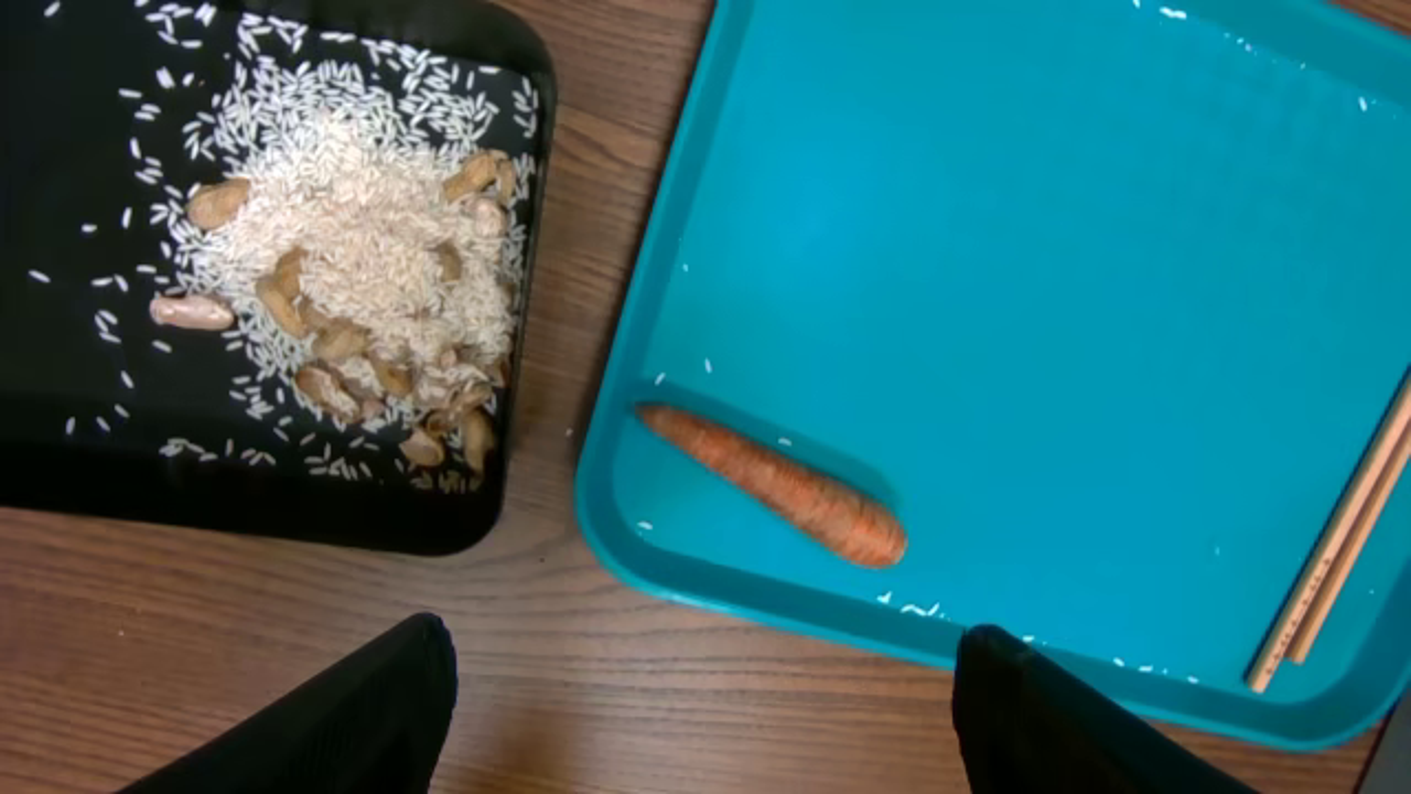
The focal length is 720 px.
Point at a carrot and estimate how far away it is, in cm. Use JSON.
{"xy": [821, 506], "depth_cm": 28.5}
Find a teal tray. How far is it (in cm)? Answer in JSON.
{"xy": [1021, 276], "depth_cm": 29.6}
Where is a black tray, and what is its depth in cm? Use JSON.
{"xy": [84, 54], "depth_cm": 24.5}
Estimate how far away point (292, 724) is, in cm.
6.4
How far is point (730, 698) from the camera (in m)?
0.328
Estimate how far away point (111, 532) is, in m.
0.283
